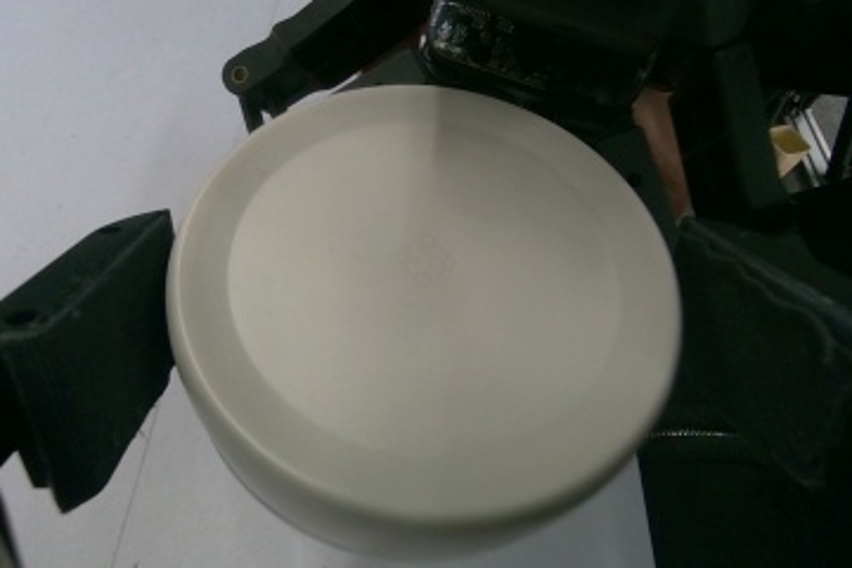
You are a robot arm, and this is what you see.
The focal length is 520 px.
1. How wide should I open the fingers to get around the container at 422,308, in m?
~0.077 m
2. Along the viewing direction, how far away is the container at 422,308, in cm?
~7.7 cm
